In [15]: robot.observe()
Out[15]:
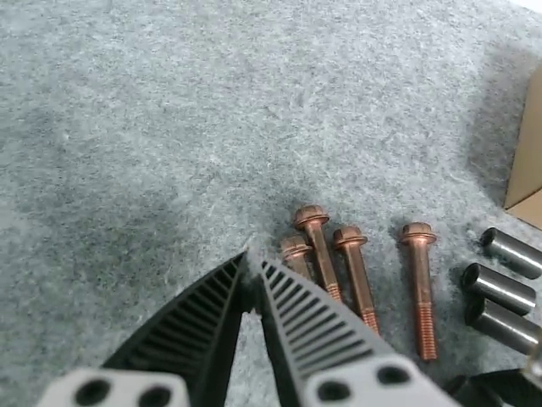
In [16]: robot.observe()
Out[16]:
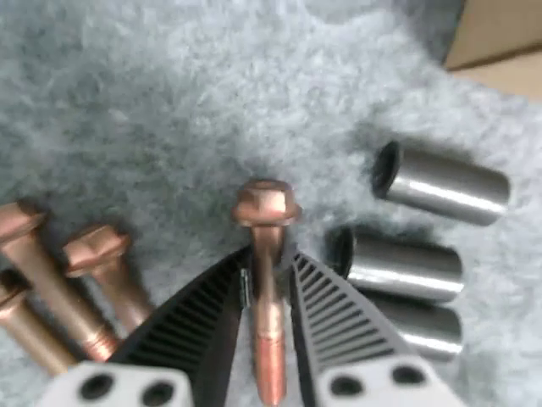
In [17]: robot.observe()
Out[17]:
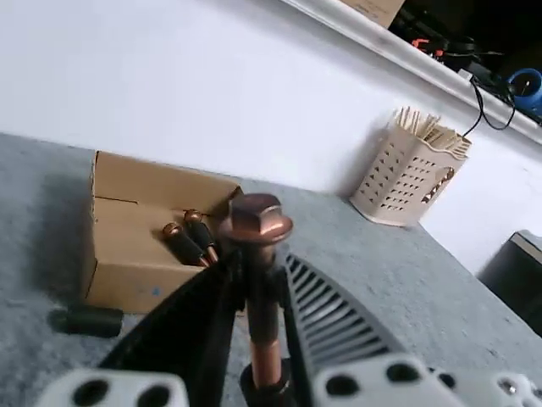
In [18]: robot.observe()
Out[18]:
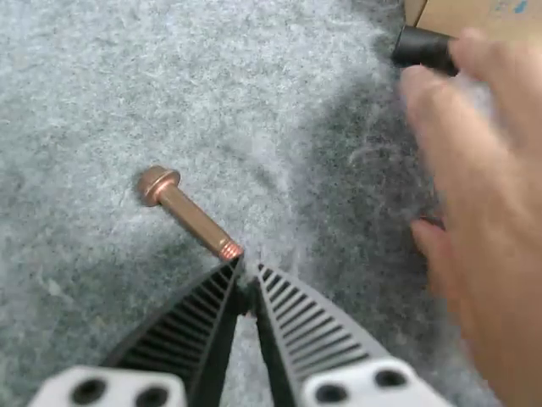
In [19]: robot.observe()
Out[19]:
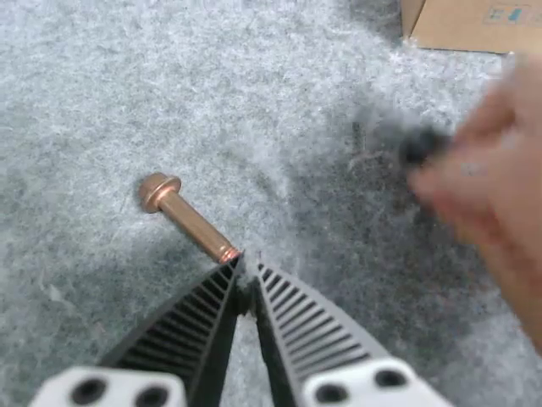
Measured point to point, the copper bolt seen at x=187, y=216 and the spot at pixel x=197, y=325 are 8.0 cm apart.
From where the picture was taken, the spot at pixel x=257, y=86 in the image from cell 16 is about 11.2 cm away.
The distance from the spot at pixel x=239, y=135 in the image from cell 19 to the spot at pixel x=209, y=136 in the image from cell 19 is 1.5 cm.
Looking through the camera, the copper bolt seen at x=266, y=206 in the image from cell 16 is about 10.2 cm away.
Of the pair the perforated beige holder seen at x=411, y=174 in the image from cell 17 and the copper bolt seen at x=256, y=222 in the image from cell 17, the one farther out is the perforated beige holder.
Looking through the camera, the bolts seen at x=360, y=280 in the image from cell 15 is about 20.8 cm away.
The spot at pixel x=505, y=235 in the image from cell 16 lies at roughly 12.7 cm from the camera.
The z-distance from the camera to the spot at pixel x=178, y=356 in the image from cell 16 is 8.4 cm.
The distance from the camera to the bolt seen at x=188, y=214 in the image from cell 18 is 16.6 cm.
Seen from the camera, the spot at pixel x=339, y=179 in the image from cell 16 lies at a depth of 12.0 cm.
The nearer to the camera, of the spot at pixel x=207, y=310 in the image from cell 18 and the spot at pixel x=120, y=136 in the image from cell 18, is the spot at pixel x=207, y=310 in the image from cell 18.
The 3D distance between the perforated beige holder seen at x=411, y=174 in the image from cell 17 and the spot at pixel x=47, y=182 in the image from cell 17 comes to 55.2 cm.
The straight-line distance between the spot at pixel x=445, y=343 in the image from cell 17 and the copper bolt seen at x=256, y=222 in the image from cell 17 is 43.3 cm.
